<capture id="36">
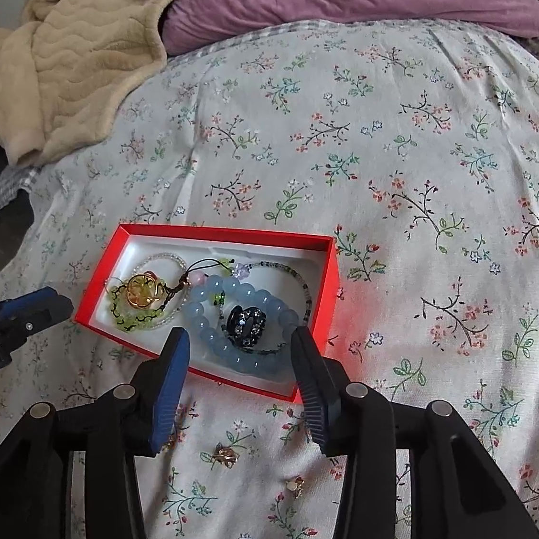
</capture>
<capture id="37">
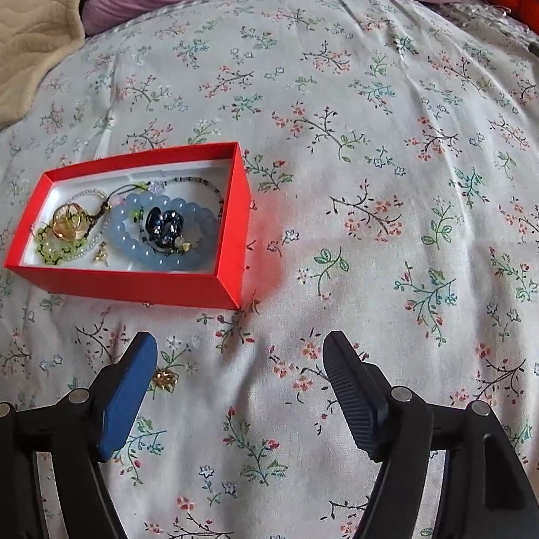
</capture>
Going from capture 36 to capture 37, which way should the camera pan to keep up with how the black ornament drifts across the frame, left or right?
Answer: Left.
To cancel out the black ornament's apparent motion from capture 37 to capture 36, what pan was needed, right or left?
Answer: Right.
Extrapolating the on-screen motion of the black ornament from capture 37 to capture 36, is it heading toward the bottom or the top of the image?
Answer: The bottom.
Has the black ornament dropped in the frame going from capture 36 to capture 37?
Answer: No.
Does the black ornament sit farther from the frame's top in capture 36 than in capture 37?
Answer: Yes.
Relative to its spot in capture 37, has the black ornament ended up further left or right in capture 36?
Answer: Right.
